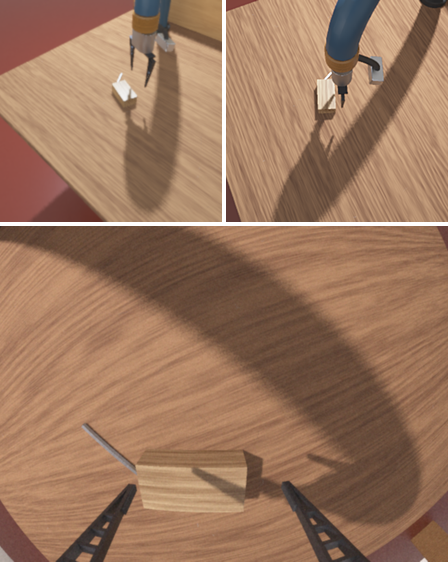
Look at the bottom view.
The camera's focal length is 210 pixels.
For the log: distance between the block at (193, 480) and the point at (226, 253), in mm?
182 millimeters.
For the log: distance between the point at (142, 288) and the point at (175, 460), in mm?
143 millimeters.
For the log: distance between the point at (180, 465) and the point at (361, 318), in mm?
205 millimeters.
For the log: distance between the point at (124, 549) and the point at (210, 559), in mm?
115 millimeters.
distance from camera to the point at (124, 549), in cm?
20.5 centimeters.
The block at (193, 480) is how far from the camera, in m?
0.151 meters.
